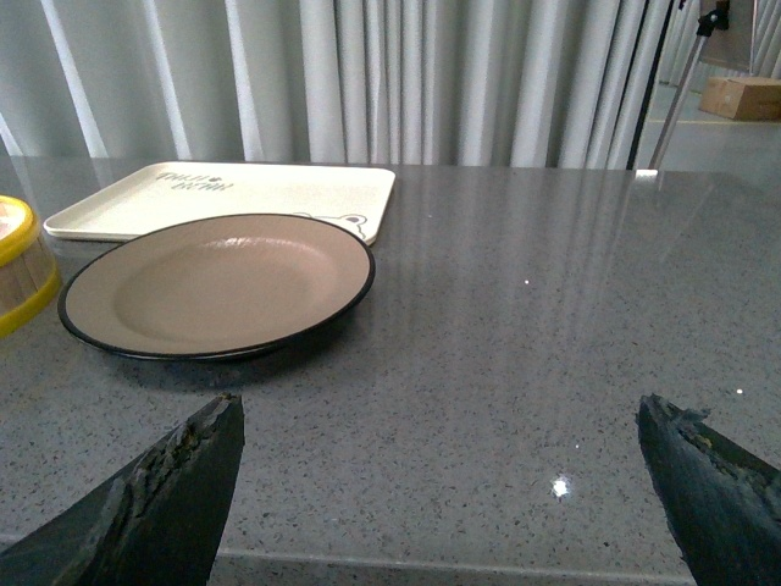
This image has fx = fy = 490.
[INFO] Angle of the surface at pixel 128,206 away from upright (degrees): 89
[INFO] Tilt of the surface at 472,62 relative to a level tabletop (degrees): 85
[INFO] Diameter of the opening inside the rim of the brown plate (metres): 0.20
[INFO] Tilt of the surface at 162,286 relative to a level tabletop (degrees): 27
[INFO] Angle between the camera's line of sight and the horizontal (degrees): 30
